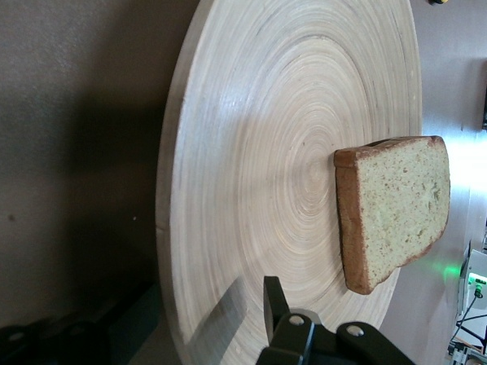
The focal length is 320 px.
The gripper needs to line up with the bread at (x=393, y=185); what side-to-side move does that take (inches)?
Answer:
From here, 6 inches right.
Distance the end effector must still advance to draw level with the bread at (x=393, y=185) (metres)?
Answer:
0.10 metres more.
